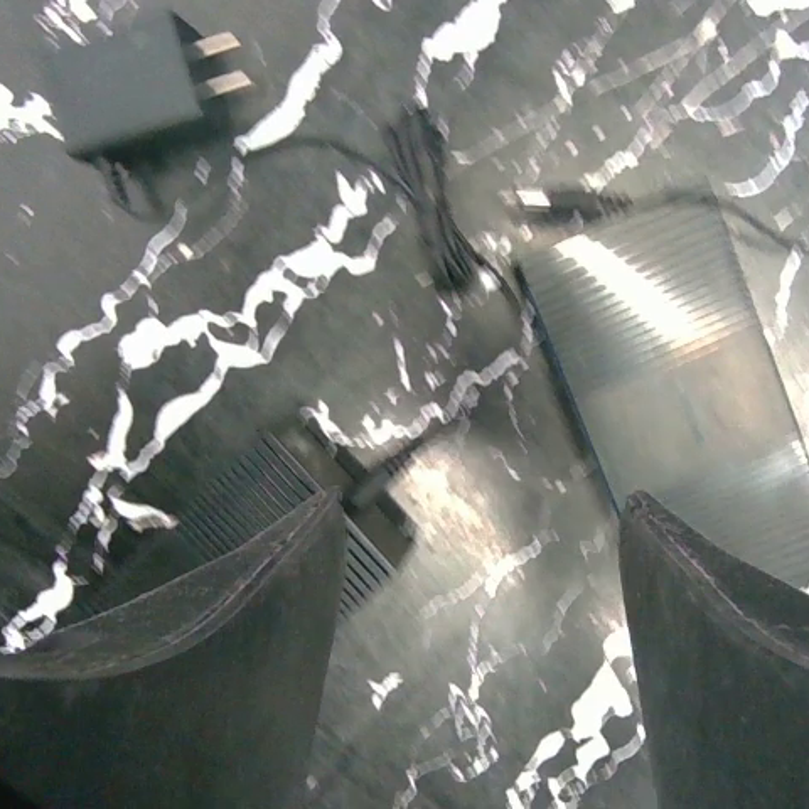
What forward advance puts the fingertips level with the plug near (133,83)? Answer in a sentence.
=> Looking down the gripper's axis, the fingertips are behind the plug near (133,83) by 15.4 centimetres.
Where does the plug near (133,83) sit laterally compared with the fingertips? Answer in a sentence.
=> With respect to the gripper tips, the lateral displacement of the plug near (133,83) is 10.7 centimetres left.
